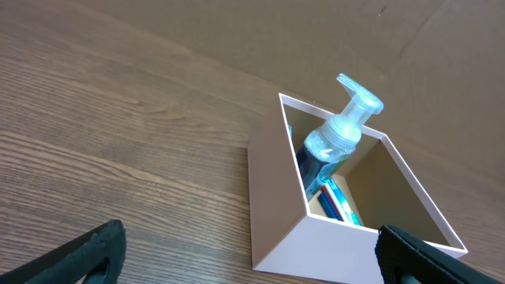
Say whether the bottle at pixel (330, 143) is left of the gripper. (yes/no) no
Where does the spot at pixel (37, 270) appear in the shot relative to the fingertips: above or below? below
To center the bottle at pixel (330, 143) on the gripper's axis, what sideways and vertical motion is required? right: 8.3cm; down: 5.0cm
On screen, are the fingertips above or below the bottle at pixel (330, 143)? below
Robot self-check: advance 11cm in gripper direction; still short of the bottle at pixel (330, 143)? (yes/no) yes
